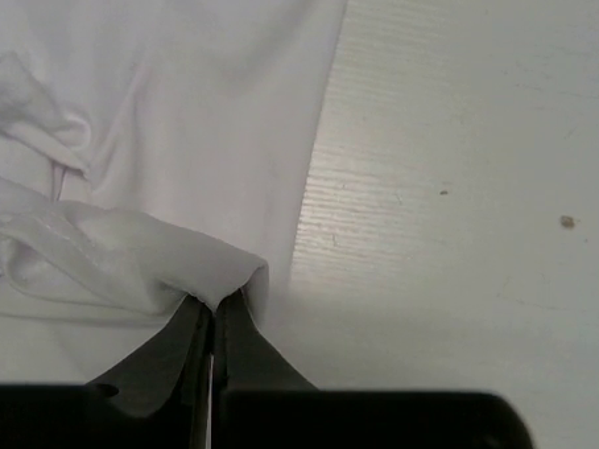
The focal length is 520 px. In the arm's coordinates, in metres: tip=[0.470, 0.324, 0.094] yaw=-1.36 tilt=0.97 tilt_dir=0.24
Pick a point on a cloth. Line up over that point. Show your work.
Cloth: pixel (75, 99)
Where the gripper would land: (230, 293)
Offset right in the picture ≈ -0.069 m
Offset up in the picture ≈ 0.084 m
Picture right, in the arm's axes = (cos(yaw), sin(yaw)) = (cos(-1.36), sin(-1.36)) = (0.209, -0.978)
Picture up, in the arm's axes = (-sin(yaw), cos(yaw)) = (0.978, 0.209)
Move = offset right × picture right + offset up × picture up = -0.069 × (0.209, -0.978) + 0.084 × (0.978, 0.209) = (0.068, 0.085) m
New position = tip + move = (0.470, 0.324) + (0.068, 0.085) = (0.538, 0.409) m
Distance to move = √(0.068² + 0.085²) = 0.109 m
Lined up before moving (within 0.02 m)? 0.109 ≥ 0.02, so no
